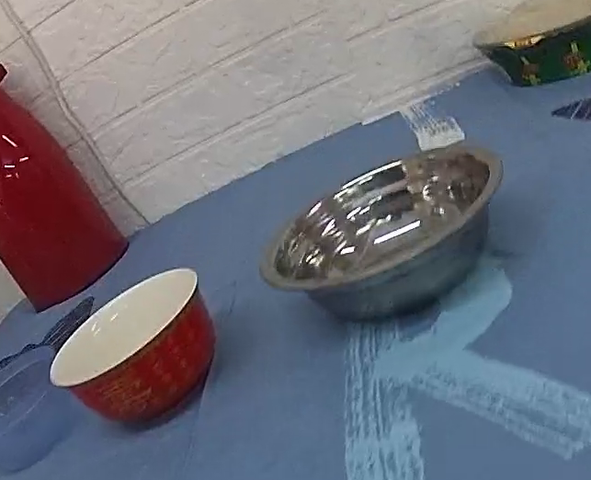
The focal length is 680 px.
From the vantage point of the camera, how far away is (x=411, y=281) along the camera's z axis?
1.095 ft

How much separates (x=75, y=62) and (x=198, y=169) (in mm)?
198

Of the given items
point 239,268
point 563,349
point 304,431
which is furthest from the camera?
point 239,268

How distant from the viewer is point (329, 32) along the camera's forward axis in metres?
0.733

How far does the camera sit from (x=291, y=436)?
1.036 feet

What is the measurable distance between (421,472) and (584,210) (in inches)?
7.62

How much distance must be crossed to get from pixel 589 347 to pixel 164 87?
61.7 cm

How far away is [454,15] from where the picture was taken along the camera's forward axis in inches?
28.04

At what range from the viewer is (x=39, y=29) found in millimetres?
749

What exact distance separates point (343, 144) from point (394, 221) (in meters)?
0.320

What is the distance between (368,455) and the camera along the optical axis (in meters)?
0.277

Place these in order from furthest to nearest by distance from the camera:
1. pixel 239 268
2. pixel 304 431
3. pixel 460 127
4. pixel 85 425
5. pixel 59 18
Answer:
1. pixel 59 18
2. pixel 460 127
3. pixel 239 268
4. pixel 85 425
5. pixel 304 431

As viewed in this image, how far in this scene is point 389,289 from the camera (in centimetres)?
33.6

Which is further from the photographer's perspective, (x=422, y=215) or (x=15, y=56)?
(x=15, y=56)

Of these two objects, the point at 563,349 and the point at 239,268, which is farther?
the point at 239,268

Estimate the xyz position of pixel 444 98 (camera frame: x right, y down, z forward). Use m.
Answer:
(0.151, -0.149, 0.691)

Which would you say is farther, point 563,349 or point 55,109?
point 55,109

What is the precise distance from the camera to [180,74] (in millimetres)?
763

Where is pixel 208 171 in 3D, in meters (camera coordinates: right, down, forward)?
(-0.103, -0.082, 0.808)

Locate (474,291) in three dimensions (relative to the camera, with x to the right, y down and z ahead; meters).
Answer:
(0.093, 0.025, 0.348)

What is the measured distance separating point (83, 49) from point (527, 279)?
2.002 feet

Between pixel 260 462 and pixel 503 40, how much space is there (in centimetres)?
45.2

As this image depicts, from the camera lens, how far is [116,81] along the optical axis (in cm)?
77.1
